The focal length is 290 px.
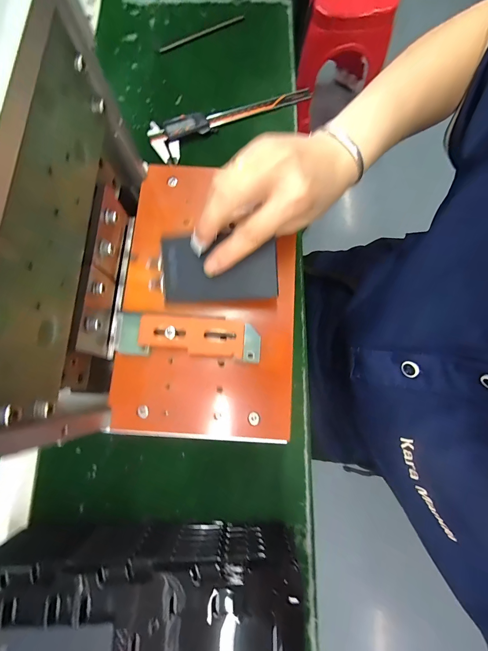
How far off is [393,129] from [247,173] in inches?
6.37

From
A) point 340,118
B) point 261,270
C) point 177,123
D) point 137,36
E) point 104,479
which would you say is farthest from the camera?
point 137,36

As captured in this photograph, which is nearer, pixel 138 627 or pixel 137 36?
pixel 138 627

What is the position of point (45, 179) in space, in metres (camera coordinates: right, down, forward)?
(-0.100, -0.074, 0.146)

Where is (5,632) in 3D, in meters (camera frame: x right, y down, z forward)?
(-0.183, 0.236, 0.222)

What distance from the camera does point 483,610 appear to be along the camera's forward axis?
19.6cm

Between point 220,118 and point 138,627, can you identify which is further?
point 220,118

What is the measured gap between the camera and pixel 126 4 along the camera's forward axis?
446 mm

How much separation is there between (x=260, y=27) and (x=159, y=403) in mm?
557

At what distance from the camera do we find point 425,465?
19.1 centimetres

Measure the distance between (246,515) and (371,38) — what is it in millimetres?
1331

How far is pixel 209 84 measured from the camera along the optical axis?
0.424m

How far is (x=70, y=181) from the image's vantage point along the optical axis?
16.5cm

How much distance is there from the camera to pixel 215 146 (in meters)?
0.397

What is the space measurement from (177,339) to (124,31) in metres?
0.517

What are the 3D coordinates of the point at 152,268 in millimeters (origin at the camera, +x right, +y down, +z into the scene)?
(-75, -47, 235)

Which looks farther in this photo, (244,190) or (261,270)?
(261,270)

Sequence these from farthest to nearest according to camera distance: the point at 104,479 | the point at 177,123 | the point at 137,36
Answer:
the point at 137,36, the point at 177,123, the point at 104,479

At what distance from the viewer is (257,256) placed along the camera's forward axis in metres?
0.220

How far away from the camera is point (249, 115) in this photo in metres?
0.399

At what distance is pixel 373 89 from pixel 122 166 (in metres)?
0.224

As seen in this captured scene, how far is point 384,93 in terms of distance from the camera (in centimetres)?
24.3

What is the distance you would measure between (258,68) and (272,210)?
0.373 meters
